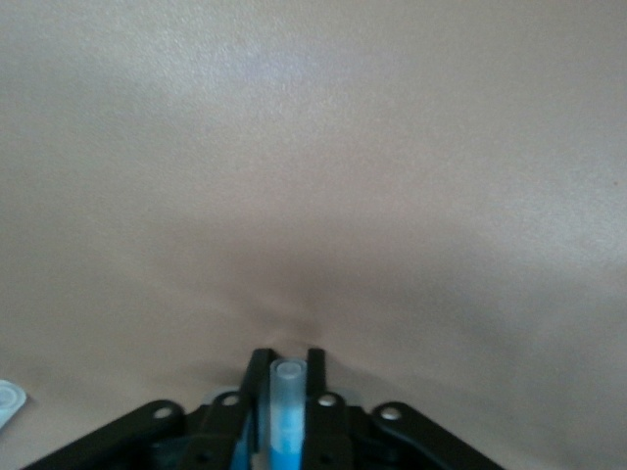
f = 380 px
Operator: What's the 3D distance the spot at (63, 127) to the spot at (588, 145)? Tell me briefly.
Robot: It's about 19.9 cm.
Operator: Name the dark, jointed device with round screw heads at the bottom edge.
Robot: a robot gripper
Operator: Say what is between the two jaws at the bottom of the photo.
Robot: a translucent blue cylinder
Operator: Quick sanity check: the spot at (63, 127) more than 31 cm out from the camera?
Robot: Nope.
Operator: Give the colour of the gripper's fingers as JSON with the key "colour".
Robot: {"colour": "black"}
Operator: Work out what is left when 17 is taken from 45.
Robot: 28
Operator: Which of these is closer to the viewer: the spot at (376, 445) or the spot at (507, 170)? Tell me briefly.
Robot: That's the spot at (376, 445).
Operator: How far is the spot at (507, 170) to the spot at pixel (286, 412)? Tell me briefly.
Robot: Approximately 12.4 cm.
